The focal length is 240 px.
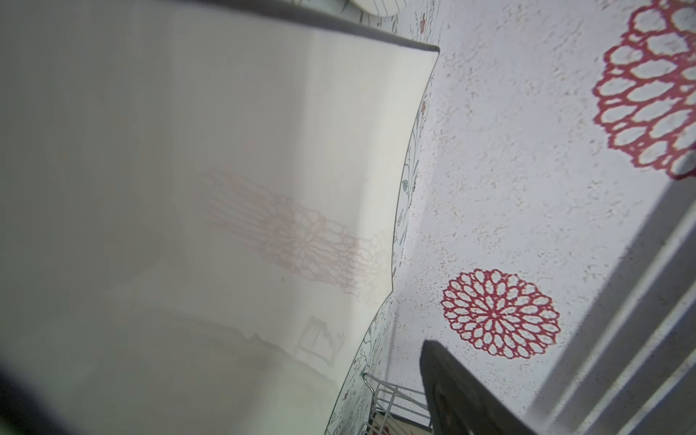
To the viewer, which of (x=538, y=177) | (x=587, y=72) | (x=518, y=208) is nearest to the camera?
(x=587, y=72)

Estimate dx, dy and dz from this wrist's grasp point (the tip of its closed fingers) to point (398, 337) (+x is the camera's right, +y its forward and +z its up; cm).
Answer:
(16.8, 47.3, -21.4)

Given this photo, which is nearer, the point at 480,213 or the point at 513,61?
the point at 513,61

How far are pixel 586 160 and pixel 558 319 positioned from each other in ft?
0.754

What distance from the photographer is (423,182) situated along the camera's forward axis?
41.6 cm

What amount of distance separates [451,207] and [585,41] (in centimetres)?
23.1

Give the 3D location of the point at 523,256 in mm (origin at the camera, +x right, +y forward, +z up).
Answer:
(304, 375, -58)

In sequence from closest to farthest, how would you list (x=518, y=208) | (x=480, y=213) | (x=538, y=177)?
1. (x=538, y=177)
2. (x=518, y=208)
3. (x=480, y=213)

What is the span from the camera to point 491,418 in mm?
62

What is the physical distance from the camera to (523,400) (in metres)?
0.450

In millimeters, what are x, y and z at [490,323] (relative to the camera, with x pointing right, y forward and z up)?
(295, 439, -182)

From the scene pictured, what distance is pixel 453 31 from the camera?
0.328 metres

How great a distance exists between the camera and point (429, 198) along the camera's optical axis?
0.422 meters

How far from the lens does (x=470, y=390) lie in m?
0.070

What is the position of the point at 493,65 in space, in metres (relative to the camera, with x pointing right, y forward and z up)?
(0.218, 0.319, 0.185)

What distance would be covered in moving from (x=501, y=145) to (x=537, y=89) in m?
0.070

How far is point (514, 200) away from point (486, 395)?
0.378 m

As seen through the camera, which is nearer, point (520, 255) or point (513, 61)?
point (513, 61)

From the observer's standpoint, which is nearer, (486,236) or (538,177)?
(538,177)

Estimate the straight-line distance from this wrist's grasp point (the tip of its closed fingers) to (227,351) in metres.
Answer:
0.036

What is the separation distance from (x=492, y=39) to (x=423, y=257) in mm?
327

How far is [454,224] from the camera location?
0.416 meters

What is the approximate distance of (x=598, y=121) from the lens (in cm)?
28.6

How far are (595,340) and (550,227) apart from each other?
0.176 m

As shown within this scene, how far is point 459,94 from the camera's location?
1.143 feet

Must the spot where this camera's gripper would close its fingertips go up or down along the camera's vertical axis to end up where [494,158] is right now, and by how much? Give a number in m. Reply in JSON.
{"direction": "up", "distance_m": 0.129}

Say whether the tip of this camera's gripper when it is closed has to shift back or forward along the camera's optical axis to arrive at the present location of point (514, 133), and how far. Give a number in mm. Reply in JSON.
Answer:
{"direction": "forward", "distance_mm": 238}
